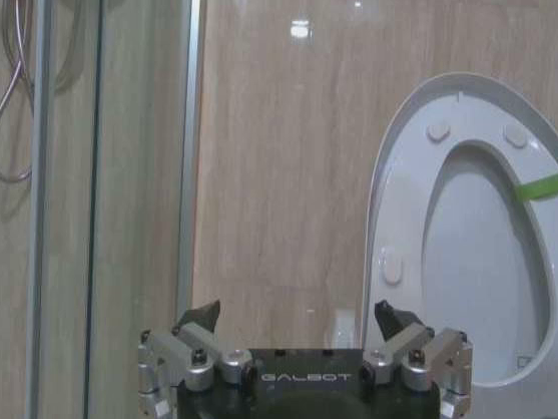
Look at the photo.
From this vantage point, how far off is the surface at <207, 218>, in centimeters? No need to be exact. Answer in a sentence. The range from the camera to the surface at <207, 218> is 88 centimeters.
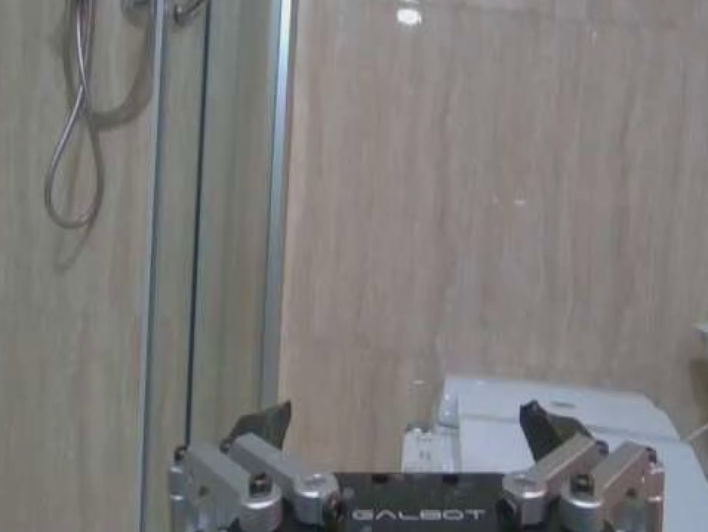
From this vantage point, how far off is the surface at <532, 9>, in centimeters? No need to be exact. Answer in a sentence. The range from the camera to the surface at <532, 9> is 104 centimeters.
